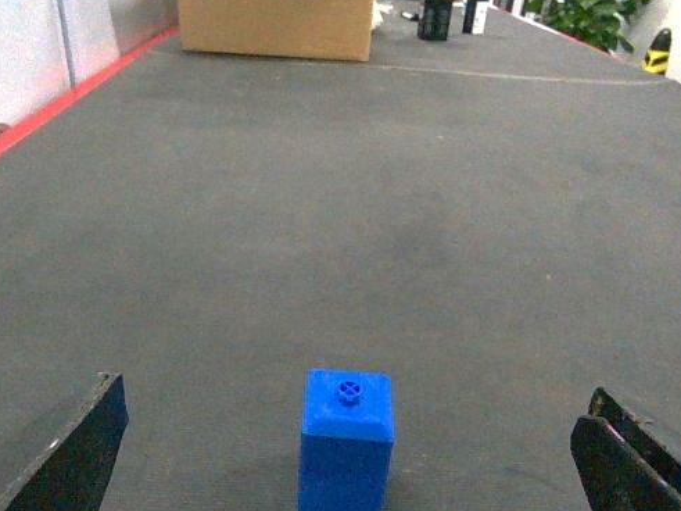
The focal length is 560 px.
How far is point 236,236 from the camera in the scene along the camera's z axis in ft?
1.91

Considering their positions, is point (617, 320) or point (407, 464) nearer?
point (407, 464)

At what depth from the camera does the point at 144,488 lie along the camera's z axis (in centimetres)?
31.8

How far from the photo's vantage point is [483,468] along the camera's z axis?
1.145 ft

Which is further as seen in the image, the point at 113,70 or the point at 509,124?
the point at 113,70

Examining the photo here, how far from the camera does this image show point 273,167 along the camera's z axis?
0.76 meters

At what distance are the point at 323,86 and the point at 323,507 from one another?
975mm

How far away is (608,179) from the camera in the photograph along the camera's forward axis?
0.81 metres

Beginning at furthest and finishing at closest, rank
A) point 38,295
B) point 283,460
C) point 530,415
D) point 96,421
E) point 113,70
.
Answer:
point 113,70, point 38,295, point 530,415, point 283,460, point 96,421

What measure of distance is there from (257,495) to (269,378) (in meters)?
0.10

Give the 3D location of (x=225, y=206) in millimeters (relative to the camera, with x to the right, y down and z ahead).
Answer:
(-135, -57, 645)

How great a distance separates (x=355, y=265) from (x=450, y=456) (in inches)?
9.12

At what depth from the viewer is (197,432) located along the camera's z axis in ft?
1.17

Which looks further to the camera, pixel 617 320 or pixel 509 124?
pixel 509 124

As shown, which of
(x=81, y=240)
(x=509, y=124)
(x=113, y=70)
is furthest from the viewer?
(x=113, y=70)

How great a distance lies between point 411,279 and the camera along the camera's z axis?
0.53 m

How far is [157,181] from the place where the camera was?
692 millimetres

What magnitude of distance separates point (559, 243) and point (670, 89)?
96.9cm

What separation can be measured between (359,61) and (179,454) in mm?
1215

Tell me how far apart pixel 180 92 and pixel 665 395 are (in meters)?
0.93

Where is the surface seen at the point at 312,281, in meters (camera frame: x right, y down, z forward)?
(-0.027, 0.024, 0.519)

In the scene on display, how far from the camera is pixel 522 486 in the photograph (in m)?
0.34

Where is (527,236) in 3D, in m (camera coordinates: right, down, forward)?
(0.207, -0.021, 0.629)
